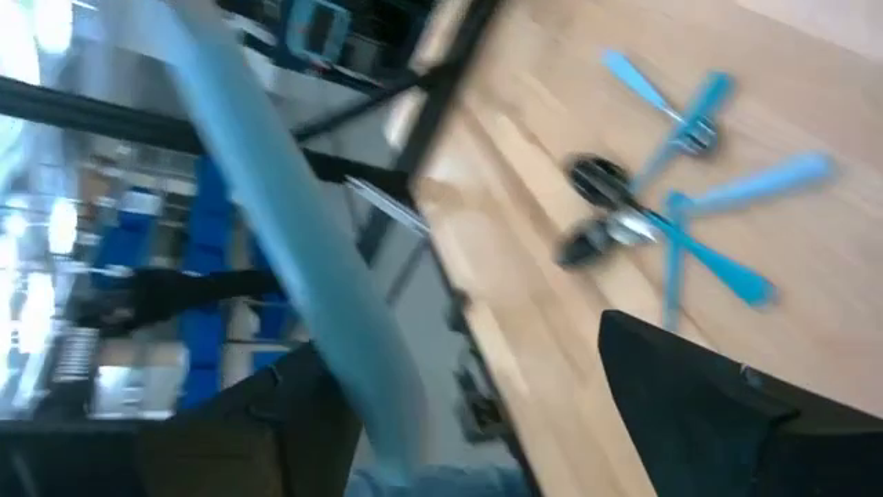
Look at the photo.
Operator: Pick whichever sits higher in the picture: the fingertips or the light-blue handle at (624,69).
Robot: The light-blue handle at (624,69).
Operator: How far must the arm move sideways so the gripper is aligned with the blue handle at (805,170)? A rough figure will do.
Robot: Right: 22cm.
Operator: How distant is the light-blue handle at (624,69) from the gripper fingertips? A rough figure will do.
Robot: 39cm.
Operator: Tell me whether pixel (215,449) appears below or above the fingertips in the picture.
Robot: Below.
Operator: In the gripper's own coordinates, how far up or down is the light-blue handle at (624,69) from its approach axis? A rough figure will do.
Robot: Up: 7cm.
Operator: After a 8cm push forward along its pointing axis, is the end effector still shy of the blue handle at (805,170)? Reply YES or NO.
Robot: YES.
